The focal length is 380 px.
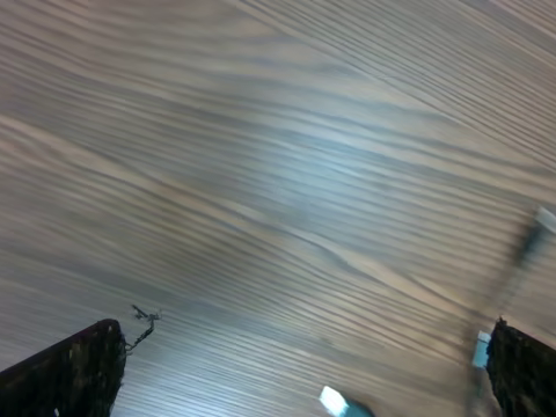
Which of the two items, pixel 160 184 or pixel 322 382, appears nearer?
pixel 160 184

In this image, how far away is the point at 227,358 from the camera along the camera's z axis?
0.273 meters

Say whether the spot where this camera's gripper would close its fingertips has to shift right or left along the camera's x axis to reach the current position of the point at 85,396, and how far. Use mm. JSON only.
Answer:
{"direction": "left", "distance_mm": 50}

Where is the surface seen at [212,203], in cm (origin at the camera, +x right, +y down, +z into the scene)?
(-4.4, -0.4, 26.3)

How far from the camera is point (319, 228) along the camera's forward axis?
0.888ft

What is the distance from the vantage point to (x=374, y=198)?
0.894ft

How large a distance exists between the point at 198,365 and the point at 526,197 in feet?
0.924

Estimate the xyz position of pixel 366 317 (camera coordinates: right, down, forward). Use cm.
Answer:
(6.7, 8.3, 28.0)

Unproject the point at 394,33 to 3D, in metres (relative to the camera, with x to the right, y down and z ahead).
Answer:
(0.084, -0.126, 0.263)

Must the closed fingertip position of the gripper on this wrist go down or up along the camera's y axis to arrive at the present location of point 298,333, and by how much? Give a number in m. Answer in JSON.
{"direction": "down", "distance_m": 0.058}

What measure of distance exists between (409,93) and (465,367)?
0.222 m

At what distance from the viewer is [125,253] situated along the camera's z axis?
26.0cm

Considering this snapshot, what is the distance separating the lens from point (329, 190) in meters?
0.269

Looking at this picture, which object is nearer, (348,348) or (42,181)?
(42,181)

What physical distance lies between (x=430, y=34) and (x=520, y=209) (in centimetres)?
15.4

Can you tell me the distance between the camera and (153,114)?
25.4 centimetres

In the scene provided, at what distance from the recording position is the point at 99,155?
0.254 m

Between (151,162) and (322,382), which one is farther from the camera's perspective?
(322,382)

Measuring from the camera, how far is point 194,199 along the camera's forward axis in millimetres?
261

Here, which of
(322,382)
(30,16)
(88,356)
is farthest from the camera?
(322,382)

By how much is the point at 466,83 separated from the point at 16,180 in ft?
1.036

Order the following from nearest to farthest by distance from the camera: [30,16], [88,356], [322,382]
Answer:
[88,356]
[30,16]
[322,382]

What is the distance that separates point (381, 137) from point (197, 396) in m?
0.229

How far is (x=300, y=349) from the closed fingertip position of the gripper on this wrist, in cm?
19.6

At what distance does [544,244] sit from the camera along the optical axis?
28.8 centimetres

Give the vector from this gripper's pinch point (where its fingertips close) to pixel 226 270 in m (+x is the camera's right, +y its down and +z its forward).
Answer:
(-0.043, 0.009, 0.172)

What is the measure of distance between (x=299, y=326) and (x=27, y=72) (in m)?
0.243
